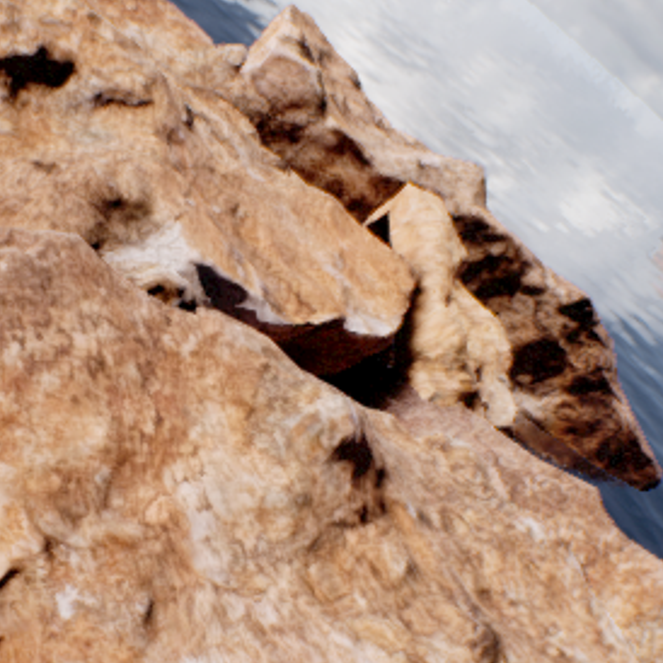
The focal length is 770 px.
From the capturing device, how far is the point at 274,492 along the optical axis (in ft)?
82.2

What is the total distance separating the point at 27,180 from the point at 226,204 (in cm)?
1527

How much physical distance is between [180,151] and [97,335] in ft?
61.7

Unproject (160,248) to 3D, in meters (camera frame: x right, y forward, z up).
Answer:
(-6.75, 29.96, 3.20)

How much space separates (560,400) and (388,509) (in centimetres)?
4580

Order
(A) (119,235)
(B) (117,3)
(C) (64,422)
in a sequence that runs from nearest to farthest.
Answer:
(C) (64,422), (A) (119,235), (B) (117,3)

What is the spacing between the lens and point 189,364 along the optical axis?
26395 millimetres

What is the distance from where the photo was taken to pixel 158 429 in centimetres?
2355

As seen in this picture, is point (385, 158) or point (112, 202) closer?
point (112, 202)

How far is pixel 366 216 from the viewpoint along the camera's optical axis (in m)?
63.1

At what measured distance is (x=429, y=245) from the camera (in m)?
55.4

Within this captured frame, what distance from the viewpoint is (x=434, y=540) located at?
102 ft

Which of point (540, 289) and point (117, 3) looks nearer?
point (117, 3)

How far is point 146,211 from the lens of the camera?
3058 centimetres

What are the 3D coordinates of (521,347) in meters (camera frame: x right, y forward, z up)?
(15.36, 70.11, -1.73)

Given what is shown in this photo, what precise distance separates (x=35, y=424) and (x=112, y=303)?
240 inches

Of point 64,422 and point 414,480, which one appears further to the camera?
point 414,480

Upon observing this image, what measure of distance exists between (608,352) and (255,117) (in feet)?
124

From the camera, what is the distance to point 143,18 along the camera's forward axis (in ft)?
196

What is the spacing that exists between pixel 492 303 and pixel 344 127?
19.4 metres

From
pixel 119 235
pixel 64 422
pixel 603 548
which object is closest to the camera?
pixel 64 422

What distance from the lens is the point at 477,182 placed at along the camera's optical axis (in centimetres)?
7055

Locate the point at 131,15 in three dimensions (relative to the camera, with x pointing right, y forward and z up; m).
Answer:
(-15.10, 58.40, 23.11)
